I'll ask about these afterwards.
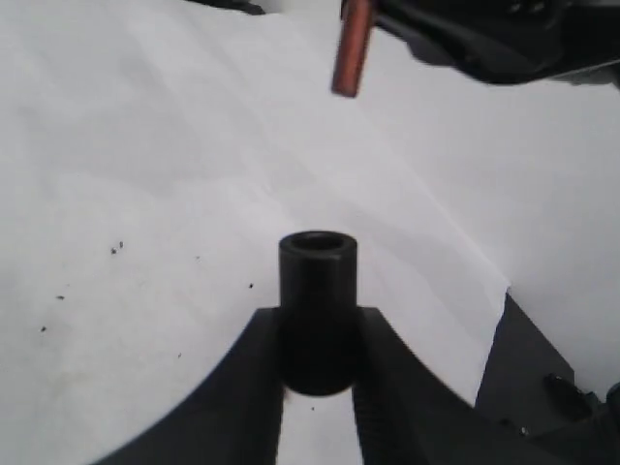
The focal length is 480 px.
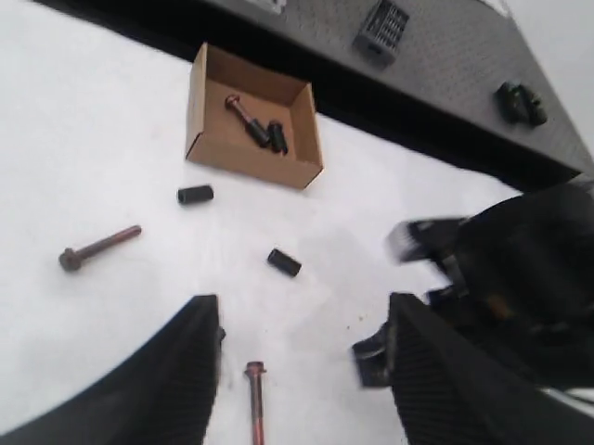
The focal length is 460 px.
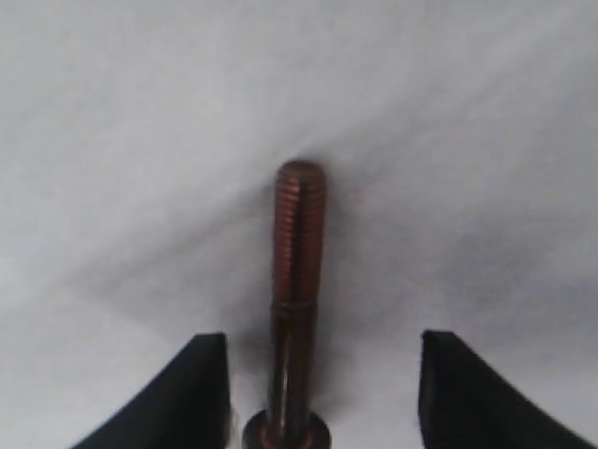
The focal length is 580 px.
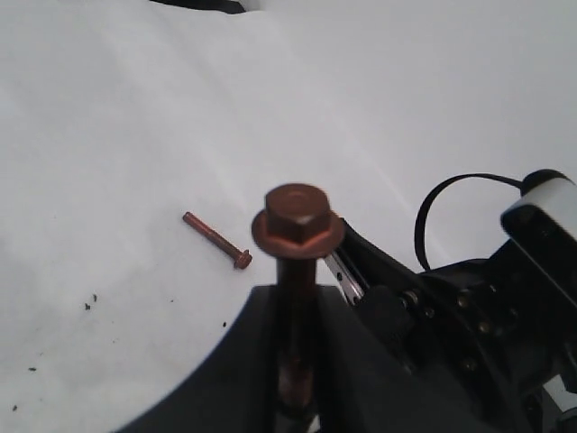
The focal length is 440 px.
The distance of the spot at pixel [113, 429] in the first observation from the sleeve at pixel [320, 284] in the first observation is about 8 in.
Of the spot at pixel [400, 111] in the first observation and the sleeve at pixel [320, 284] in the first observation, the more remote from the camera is the spot at pixel [400, 111] in the first observation.
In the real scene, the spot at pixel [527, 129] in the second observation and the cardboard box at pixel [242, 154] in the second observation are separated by 25 in, point to point.
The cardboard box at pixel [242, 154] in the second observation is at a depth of 19 in.
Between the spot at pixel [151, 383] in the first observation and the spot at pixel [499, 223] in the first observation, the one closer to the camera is the spot at pixel [151, 383] in the first observation.
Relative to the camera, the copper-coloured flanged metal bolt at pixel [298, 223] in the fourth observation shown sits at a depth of 4 in.
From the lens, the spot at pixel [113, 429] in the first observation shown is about 10 in away.
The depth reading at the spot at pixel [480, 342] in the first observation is 22 in.
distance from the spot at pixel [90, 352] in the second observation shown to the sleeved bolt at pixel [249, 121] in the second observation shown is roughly 12 in
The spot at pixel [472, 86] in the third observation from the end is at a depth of 34 in.
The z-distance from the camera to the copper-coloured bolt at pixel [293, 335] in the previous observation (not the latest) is 5 in.
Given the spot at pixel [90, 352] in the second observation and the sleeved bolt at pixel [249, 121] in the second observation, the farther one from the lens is the sleeved bolt at pixel [249, 121] in the second observation.
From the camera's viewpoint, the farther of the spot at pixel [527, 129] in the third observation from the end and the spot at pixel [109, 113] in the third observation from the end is the spot at pixel [527, 129] in the third observation from the end.
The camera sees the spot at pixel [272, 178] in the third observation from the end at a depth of 21 in.
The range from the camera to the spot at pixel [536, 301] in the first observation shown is 28 in.
